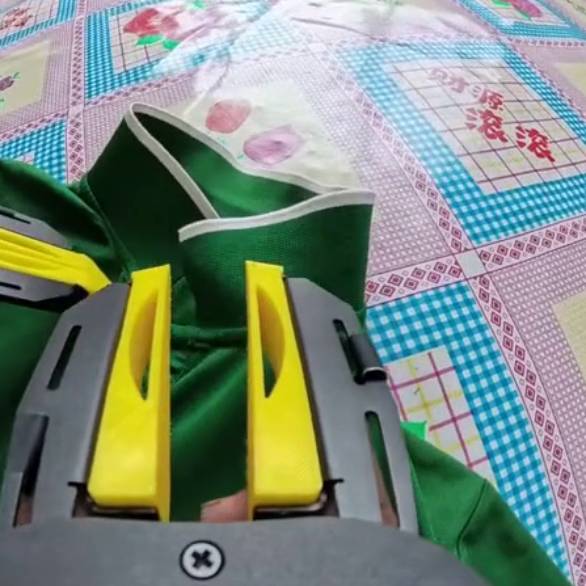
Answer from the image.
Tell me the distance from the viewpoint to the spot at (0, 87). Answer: approx. 330 mm
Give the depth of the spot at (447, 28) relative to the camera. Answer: approx. 369 mm
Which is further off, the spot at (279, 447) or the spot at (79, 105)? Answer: the spot at (79, 105)
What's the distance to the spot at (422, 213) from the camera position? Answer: approx. 256 mm
